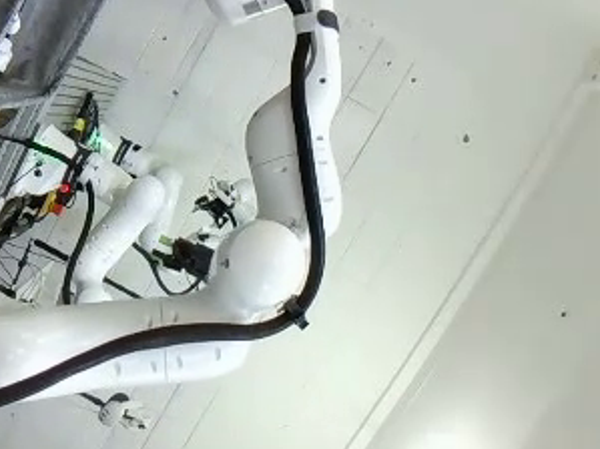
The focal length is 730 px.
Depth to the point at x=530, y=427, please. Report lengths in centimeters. ~260.2 centimeters.
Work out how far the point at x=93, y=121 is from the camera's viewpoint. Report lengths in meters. ~2.378 meters.
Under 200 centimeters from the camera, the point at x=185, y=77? No.
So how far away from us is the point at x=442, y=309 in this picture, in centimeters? ~382.8 centimeters.
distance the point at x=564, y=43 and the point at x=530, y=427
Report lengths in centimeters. ~203.7 centimeters.
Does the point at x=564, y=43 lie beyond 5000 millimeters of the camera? No.
